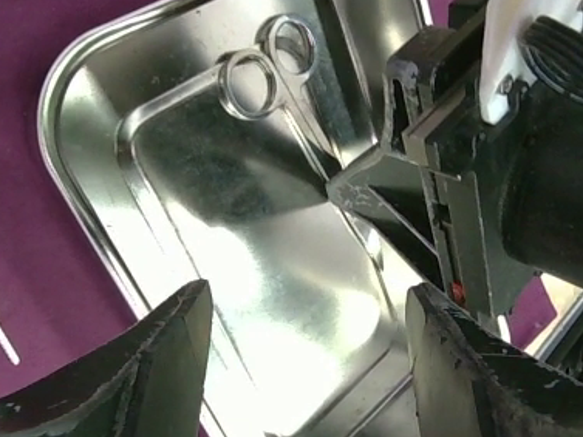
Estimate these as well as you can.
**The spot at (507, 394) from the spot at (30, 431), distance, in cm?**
about 5.8 centimetres

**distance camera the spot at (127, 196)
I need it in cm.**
about 22.1 centimetres

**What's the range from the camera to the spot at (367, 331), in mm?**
about 311 millimetres

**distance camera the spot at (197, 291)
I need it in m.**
about 0.138 metres

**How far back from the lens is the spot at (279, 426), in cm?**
about 28.1 centimetres

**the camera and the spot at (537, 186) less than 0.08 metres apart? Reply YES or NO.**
NO

